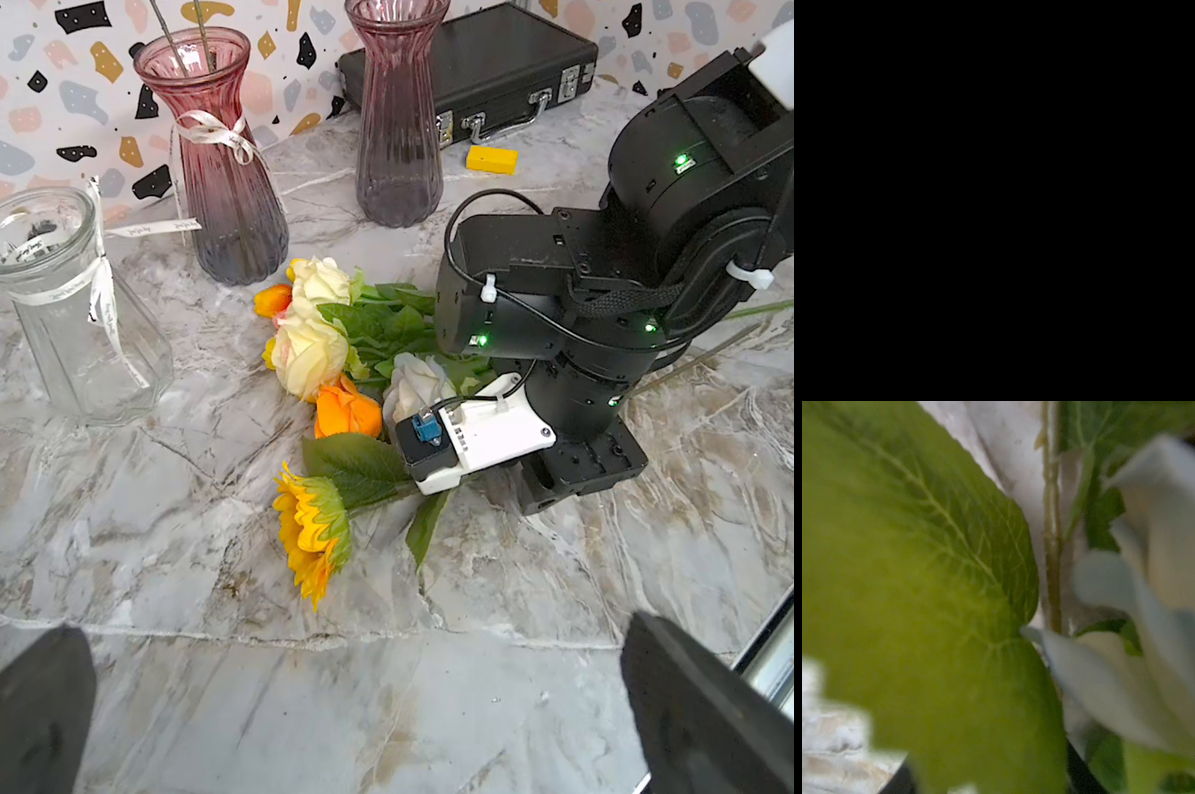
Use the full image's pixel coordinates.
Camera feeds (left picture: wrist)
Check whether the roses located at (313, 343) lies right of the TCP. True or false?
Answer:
False.
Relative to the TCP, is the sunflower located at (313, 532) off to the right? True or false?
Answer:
False.
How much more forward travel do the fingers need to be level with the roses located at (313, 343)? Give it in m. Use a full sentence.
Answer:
The approach depth from the fingertips to the roses located at (313, 343) is about 0.326 meters.
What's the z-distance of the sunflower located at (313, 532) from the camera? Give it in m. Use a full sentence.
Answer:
From the lens, the sunflower located at (313, 532) is about 0.354 meters away.
